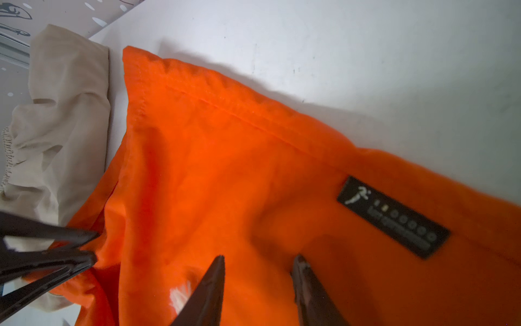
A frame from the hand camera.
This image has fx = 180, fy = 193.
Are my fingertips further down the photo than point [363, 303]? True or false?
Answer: False
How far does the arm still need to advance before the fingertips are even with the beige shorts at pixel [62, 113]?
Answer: About 0.155 metres
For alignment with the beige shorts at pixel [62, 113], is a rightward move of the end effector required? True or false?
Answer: False
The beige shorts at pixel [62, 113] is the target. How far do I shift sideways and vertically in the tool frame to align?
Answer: 0.229 metres to the left, 0.038 metres up
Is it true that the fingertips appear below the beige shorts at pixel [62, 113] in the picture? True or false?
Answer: True
